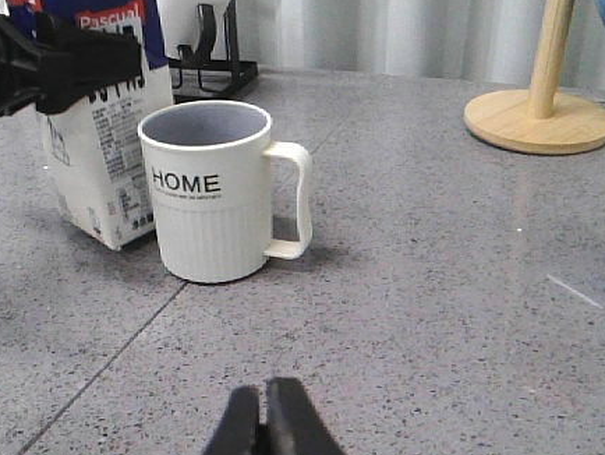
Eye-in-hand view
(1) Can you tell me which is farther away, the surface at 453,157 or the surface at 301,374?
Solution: I'd go with the surface at 453,157.
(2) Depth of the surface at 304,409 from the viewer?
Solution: The surface at 304,409 sits about 10.2 cm away.
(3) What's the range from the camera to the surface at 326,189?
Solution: Looks like 55.4 cm.
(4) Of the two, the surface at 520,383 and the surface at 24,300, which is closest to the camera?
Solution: the surface at 520,383
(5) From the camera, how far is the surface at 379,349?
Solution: The camera is 38.2 cm from the surface at 379,349.
